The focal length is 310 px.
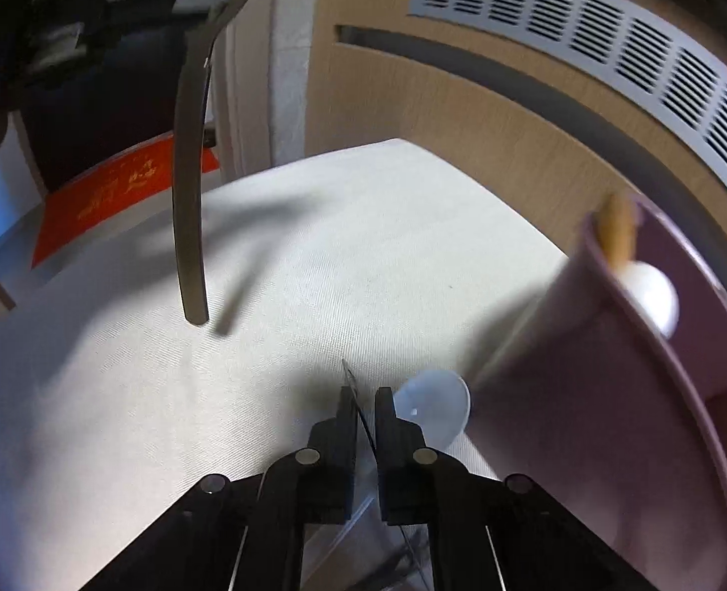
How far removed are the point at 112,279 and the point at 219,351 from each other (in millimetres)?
107

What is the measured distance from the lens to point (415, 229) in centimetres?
20.7

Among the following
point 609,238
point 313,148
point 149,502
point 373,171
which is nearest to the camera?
point 609,238

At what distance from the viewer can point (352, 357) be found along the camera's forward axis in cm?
14.5

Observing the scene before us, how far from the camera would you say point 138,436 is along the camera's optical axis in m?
0.105

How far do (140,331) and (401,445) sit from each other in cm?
15.0

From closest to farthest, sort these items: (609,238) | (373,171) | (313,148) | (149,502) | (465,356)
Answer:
(609,238), (149,502), (465,356), (373,171), (313,148)

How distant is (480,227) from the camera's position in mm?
219

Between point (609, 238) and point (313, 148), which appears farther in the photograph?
point (313, 148)

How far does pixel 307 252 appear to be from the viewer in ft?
0.606

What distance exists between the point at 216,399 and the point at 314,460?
73 mm

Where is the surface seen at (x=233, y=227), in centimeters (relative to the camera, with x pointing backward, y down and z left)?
(-19.3, -4.7, 8.8)

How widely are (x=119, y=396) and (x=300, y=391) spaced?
3.89 inches

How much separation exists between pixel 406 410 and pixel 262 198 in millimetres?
178

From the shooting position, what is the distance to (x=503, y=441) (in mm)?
101

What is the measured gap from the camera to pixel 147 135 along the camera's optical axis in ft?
4.399

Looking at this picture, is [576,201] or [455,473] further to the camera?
[576,201]

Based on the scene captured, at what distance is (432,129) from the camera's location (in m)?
0.278

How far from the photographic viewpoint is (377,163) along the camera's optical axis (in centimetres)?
26.1

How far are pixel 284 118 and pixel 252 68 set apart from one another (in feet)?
0.374

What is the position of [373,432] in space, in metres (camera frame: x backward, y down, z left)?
(-0.123, 0.058, -0.004)

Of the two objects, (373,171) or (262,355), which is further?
(373,171)

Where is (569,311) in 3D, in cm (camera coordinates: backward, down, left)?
(-6.2, 0.3, -4.9)
